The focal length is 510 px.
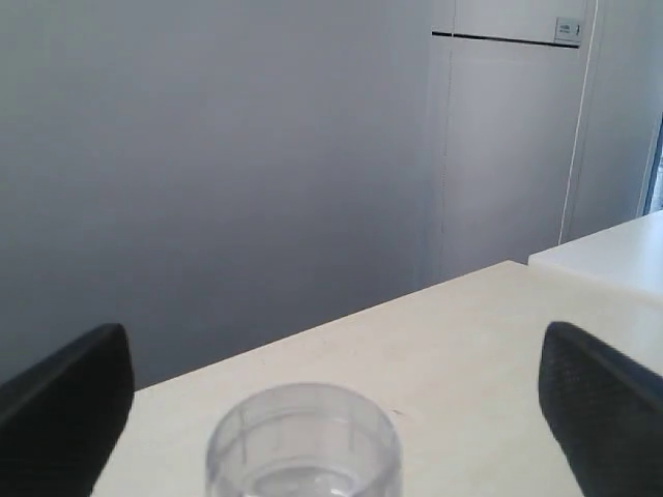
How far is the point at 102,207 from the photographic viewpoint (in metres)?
0.782

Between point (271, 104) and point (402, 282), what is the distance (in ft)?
1.889

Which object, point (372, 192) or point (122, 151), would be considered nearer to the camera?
point (122, 151)

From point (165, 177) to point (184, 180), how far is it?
0.034 m

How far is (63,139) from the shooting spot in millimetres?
729

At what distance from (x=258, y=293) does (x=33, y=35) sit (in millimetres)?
560

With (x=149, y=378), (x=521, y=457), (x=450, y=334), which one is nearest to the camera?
(x=521, y=457)

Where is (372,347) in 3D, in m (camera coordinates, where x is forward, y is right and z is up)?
(0.607, 0.051, -0.145)

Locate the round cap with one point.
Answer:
[303,440]

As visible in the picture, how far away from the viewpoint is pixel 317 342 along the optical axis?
2.021 feet

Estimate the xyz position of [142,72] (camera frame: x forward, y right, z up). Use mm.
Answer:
(773, -282, 230)

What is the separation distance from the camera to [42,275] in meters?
0.754

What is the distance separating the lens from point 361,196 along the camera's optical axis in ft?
3.642

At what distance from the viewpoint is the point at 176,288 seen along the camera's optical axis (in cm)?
89.0

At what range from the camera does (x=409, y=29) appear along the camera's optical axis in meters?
1.086

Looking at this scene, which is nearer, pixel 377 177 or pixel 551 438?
pixel 551 438

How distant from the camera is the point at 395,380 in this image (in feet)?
1.767

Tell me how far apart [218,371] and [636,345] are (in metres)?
0.501
